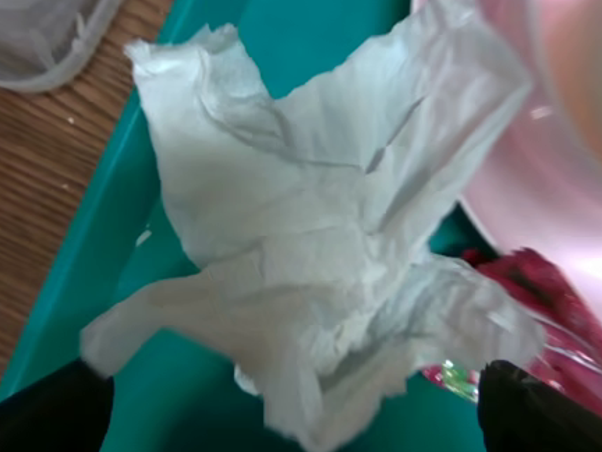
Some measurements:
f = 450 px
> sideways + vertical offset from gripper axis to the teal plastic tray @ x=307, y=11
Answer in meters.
Right: 0.004 meters; up: 0.068 meters.
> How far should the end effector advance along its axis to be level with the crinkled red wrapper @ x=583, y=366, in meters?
0.021 meters.
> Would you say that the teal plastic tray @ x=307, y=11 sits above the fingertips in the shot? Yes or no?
Yes.
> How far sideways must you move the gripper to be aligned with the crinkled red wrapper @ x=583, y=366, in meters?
Right: 0.078 meters.
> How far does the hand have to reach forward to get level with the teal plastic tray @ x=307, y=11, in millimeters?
90 millimeters.
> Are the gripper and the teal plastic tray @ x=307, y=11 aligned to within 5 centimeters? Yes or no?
No.
